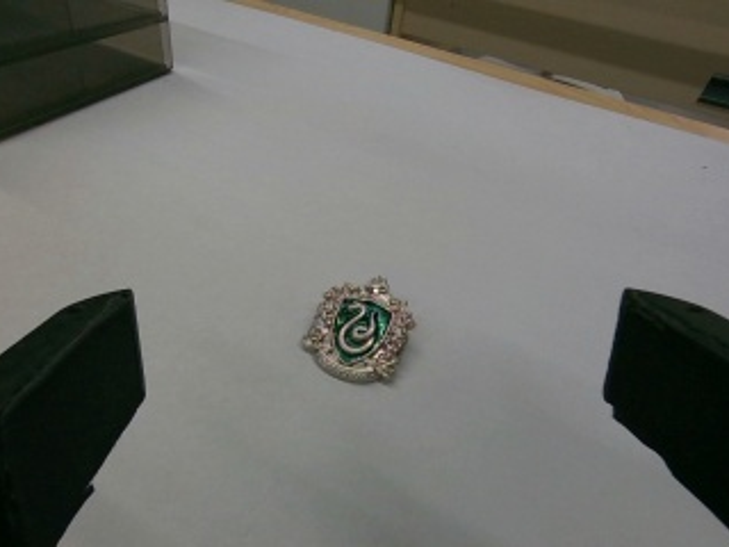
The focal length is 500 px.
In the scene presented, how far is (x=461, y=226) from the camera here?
0.233 m

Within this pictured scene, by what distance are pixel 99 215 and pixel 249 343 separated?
97mm

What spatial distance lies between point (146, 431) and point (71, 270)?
79 mm

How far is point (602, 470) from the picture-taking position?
0.492 ft

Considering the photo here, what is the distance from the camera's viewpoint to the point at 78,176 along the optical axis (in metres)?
0.223

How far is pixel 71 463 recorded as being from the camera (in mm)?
63

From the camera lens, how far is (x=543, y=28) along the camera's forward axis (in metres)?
1.226

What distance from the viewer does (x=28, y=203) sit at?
0.204 meters

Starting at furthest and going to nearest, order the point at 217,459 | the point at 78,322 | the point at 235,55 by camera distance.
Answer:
the point at 235,55
the point at 217,459
the point at 78,322

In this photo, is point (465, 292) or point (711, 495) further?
point (465, 292)

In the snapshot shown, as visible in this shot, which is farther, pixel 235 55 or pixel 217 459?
pixel 235 55

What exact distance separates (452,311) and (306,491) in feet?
0.291

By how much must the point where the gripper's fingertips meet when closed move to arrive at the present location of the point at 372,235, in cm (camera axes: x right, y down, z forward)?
(0.2, -2.3, 10.6)

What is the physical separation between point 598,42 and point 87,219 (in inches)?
51.01

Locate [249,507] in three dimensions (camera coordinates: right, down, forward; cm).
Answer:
(-3.0, 6.1, 12.6)

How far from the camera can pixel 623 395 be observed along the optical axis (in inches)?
3.72

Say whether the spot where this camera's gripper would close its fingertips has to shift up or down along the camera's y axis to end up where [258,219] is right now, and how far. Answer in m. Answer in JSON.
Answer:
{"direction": "up", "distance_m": 0.030}

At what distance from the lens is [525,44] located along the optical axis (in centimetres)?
126.8

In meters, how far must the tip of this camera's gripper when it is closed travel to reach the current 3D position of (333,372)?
0.055

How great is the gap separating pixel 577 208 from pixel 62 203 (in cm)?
24.5

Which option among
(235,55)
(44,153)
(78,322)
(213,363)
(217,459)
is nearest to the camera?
(78,322)

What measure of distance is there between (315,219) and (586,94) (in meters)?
0.282

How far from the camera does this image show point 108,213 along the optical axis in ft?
0.676

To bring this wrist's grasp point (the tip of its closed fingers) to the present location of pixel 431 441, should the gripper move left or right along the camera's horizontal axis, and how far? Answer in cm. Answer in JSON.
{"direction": "right", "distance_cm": 1.9}

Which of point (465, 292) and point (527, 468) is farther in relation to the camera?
point (465, 292)

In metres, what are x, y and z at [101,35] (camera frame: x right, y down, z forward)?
(-0.146, -0.132, 0.262)

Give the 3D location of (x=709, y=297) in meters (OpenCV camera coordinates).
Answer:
(0.145, 0.010, 0.218)
